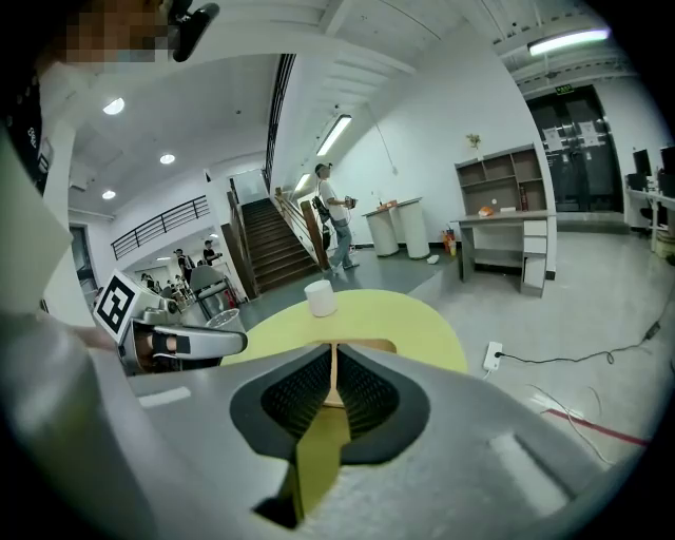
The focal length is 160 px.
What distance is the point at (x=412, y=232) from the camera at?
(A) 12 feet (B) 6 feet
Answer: (B) 6 feet
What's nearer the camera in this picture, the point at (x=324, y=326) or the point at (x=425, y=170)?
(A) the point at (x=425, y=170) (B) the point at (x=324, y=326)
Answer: (B) the point at (x=324, y=326)
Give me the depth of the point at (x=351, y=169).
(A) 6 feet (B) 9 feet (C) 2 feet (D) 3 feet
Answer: (B) 9 feet
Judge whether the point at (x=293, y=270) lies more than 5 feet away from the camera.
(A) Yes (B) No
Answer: (A) Yes
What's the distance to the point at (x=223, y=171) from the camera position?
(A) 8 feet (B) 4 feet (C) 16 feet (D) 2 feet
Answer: (C) 16 feet
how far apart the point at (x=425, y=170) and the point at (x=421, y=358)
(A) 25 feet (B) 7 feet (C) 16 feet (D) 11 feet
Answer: (B) 7 feet
